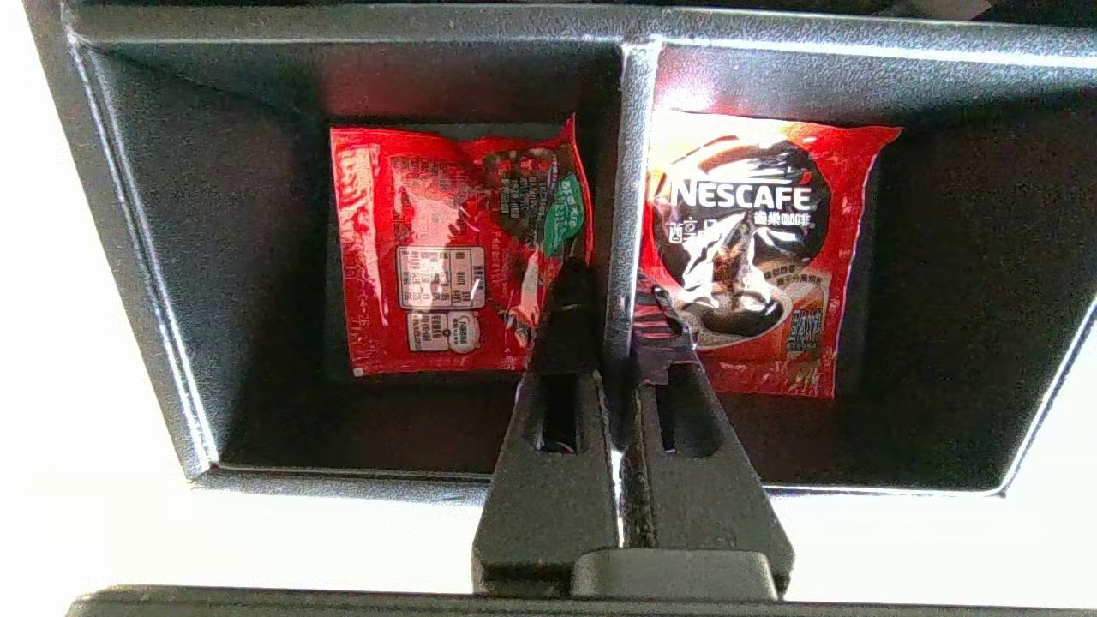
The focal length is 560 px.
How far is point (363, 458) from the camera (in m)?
0.131
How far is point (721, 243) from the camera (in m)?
0.168
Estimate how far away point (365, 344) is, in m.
0.170
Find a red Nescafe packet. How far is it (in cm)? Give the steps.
Position in the image: (463, 212)
Edges: (459, 141), (468, 370)
Size in pixels = sqrt((468 - 459)^2 + (370 - 141)^2) = 229 px
Real size ≈ 6.9 cm
Depth = focal length * real size / size in pixels = 560 * 6.9 / 229 = 16.9 cm
